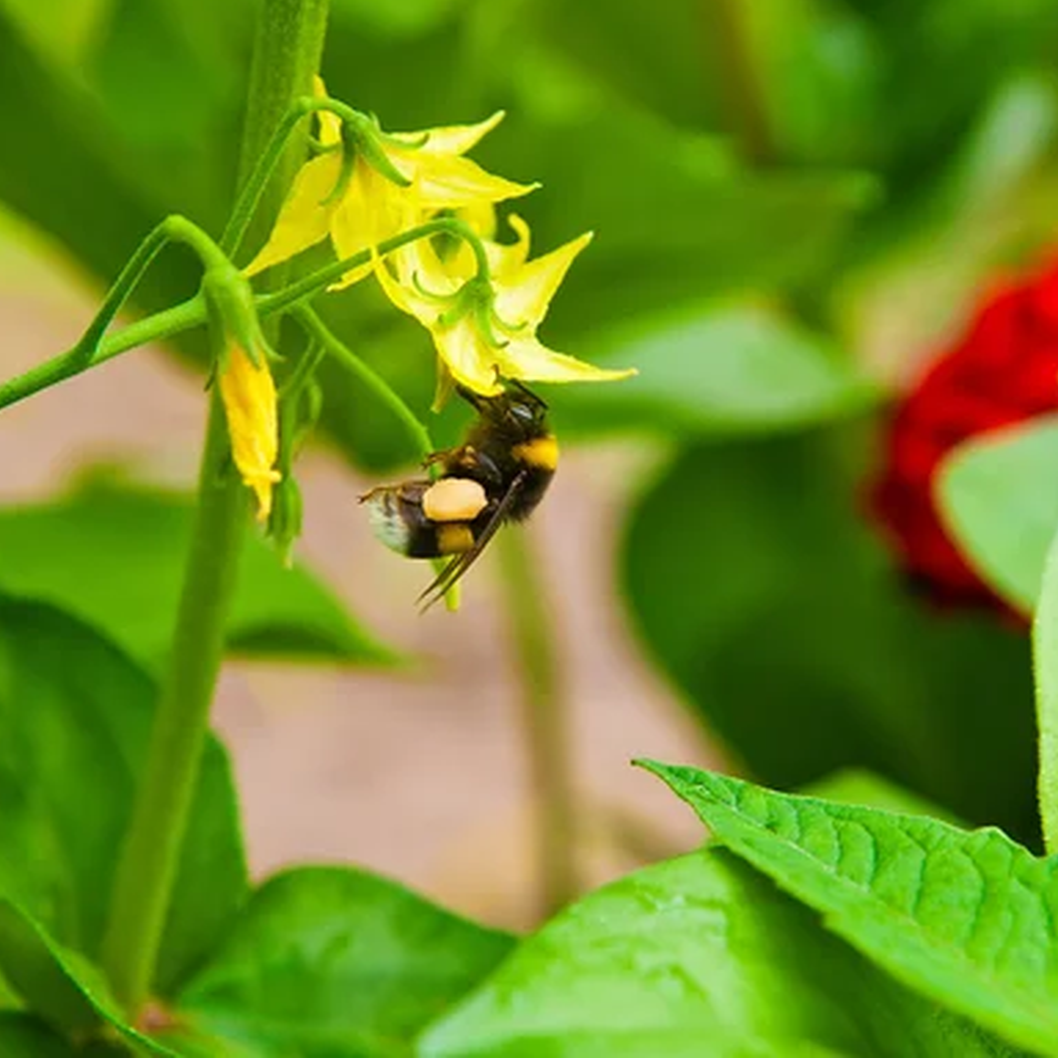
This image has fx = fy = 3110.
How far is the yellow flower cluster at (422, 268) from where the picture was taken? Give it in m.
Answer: 0.194 m
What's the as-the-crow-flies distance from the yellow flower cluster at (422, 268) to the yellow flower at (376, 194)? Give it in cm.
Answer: 0.6 cm
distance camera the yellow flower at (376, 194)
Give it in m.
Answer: 0.192 m
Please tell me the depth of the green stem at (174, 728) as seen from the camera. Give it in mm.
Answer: 215 mm
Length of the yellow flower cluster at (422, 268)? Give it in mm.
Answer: 23 mm
